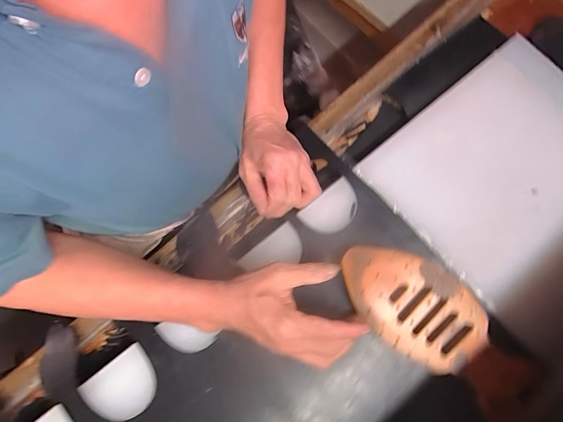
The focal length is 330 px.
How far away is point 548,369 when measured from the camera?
346mm

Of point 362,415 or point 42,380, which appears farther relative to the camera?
point 42,380

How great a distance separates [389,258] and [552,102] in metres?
0.317

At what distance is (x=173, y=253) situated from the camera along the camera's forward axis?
1.430ft

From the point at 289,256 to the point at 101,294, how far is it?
20.4 centimetres

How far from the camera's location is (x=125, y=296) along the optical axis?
0.340 m

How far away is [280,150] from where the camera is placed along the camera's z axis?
0.390 meters

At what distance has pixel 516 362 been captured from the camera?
35.6 cm

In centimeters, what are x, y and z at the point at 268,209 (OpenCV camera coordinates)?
(-1.6, -0.2, 40.0)

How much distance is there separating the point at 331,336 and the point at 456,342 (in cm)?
13.9

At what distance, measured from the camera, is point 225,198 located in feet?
1.469

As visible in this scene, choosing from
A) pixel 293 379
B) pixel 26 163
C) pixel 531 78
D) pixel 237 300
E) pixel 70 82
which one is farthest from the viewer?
pixel 531 78

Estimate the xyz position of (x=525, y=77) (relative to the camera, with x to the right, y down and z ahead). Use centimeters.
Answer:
(32.5, -17.8, 44.4)

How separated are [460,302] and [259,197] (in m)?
0.252

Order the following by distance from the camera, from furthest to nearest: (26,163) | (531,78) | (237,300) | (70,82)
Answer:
(531,78) → (237,300) → (26,163) → (70,82)

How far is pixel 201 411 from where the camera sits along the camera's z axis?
37.3 centimetres

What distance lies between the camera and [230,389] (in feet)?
1.245

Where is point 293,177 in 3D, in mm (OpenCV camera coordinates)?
(14, -40, 397)

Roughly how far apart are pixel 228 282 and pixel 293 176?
0.144 metres

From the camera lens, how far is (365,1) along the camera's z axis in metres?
0.754

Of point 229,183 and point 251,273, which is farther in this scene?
point 229,183

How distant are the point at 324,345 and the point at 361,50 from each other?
1.128 metres

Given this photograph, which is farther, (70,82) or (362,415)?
(362,415)
